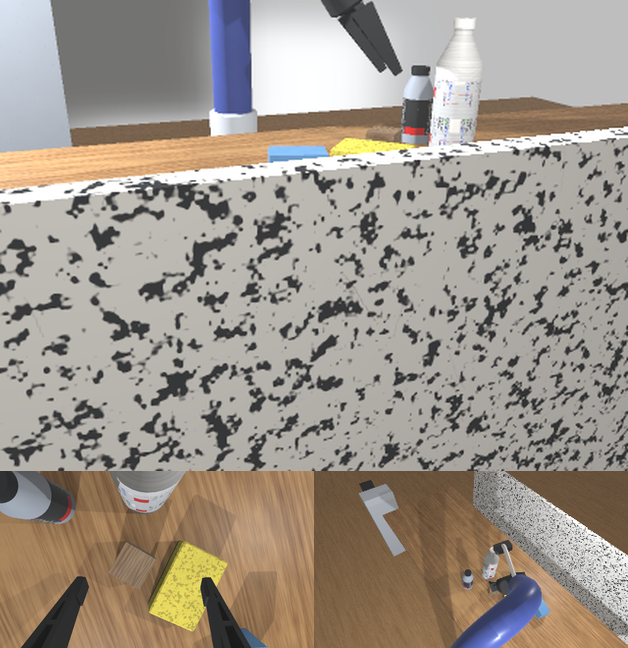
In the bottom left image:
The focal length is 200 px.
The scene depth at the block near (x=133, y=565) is 0.242 m.
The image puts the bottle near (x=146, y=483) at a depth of 0.130 m.
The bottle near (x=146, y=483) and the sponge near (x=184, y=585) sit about 0.159 m from each other.
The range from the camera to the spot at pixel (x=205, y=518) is 0.286 m.
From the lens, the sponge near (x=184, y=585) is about 0.257 m away.
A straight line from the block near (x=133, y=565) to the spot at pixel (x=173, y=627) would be 0.128 m long.
